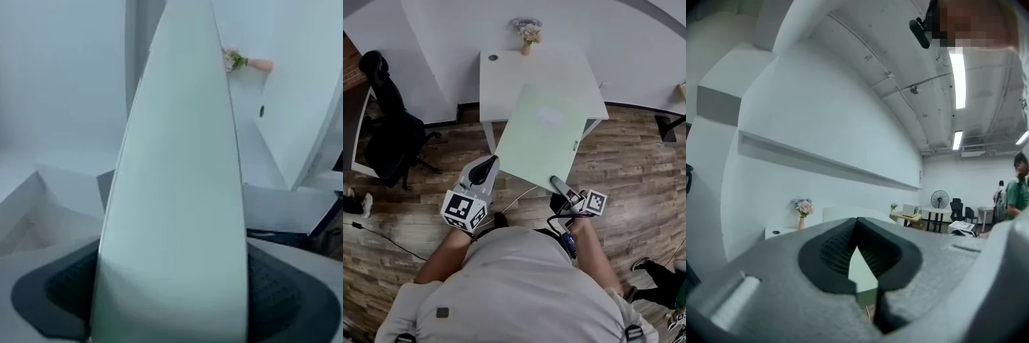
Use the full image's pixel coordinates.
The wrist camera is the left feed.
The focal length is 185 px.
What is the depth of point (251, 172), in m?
1.163
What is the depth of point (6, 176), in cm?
108.3
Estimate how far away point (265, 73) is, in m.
0.920
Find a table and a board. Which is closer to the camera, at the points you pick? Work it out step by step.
Table: at (325, 59), depth ≈ 40.6 cm
Board: at (174, 170), depth ≈ 10.8 cm
Comparison: 10.8 < 40.6
Closer: board
